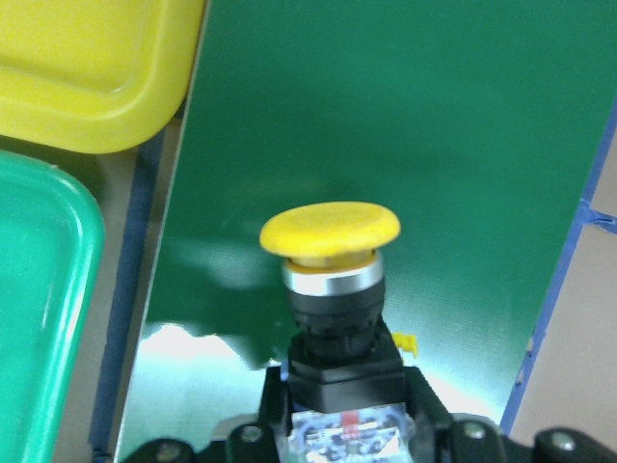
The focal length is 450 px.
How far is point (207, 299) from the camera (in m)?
0.153
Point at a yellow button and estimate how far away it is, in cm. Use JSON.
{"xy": [320, 235], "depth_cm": 12.2}
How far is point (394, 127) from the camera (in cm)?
15.4
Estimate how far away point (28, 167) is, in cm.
17.3
